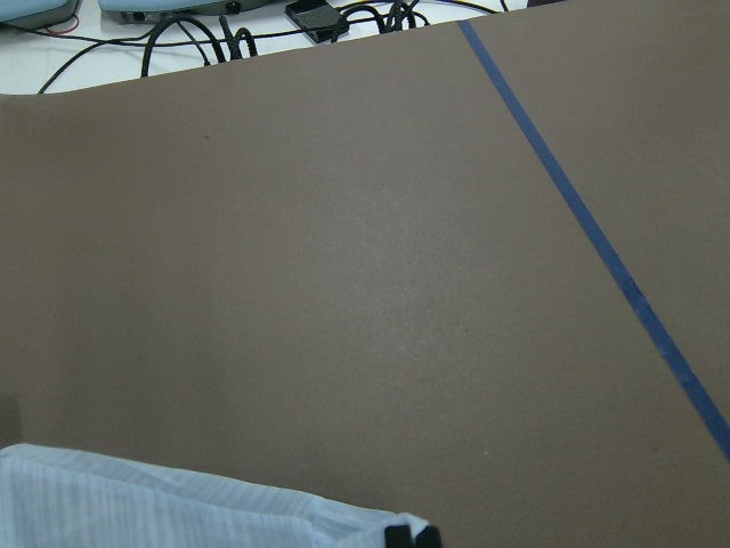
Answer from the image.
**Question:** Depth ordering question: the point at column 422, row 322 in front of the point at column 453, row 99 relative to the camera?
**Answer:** yes

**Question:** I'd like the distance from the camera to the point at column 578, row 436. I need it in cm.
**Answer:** 24.9 cm

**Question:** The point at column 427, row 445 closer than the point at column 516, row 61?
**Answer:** yes

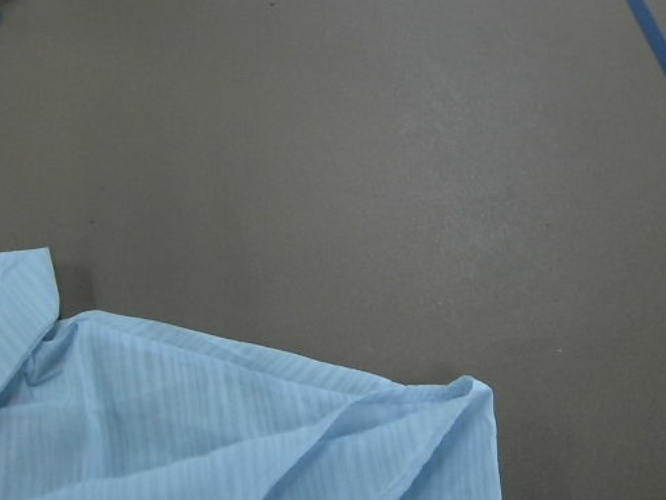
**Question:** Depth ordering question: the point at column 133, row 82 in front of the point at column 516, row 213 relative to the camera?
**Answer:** no

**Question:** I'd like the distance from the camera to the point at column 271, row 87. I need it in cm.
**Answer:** 36.0 cm

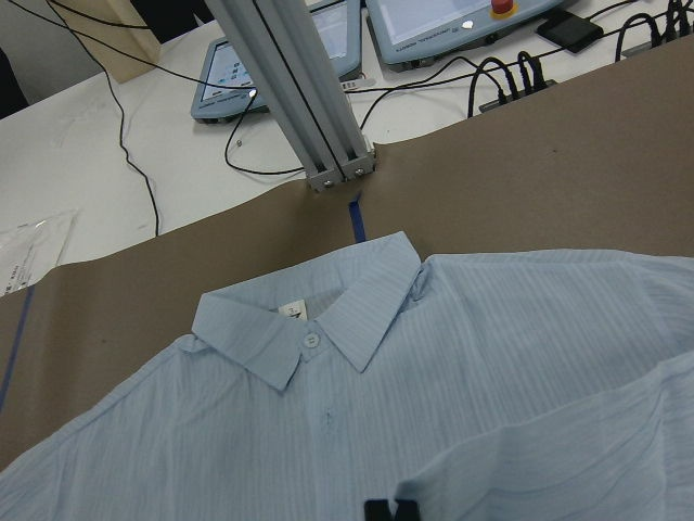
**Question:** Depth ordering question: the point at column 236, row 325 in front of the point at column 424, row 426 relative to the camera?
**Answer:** no

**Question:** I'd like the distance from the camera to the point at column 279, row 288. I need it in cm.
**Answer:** 45.9 cm

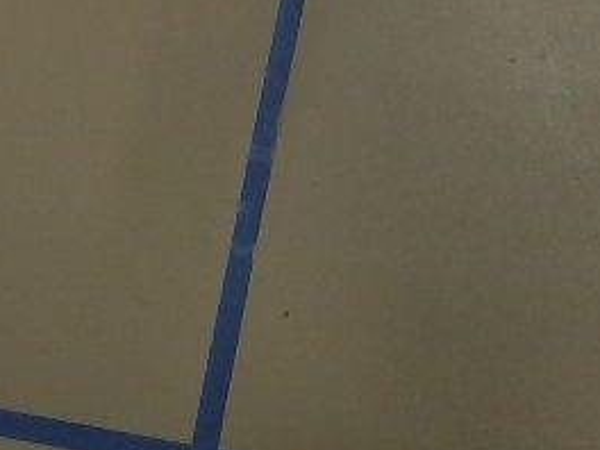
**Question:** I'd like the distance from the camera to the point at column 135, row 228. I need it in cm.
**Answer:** 40.7 cm

